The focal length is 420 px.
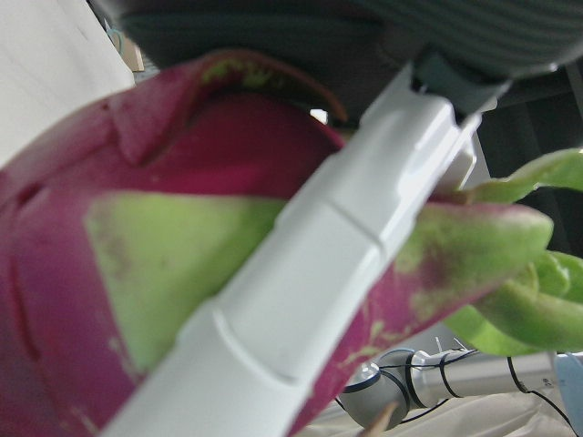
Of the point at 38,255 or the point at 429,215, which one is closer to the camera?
the point at 38,255

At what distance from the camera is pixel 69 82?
0.753m

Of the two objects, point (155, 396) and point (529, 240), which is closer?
point (155, 396)

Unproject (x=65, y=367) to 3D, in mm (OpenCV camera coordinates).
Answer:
(-40, 27, 75)

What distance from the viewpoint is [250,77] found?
0.094 metres

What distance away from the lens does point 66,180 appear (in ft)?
0.264

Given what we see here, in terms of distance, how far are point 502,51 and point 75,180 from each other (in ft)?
0.268

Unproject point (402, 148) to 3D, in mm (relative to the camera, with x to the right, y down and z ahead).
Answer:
(20, -12, 77)

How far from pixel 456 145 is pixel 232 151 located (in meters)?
0.046

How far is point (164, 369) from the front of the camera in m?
0.063

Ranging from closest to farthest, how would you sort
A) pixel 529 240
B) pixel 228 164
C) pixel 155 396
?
pixel 155 396
pixel 228 164
pixel 529 240

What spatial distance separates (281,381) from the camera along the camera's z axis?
0.200ft

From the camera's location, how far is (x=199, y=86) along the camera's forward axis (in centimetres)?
8.7

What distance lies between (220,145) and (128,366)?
0.146ft

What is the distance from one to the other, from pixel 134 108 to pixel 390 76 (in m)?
0.058

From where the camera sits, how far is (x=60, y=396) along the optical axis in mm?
76

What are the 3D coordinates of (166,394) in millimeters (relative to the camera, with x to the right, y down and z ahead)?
(-18, 25, 59)

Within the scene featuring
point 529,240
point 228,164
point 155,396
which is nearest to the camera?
point 155,396

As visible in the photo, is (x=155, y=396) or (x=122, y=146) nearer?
(x=155, y=396)

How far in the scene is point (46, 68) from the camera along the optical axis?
0.665 meters

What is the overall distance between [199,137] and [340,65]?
0.036 meters

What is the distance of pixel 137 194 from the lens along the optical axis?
0.077 meters

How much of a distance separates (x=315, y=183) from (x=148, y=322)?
38 millimetres
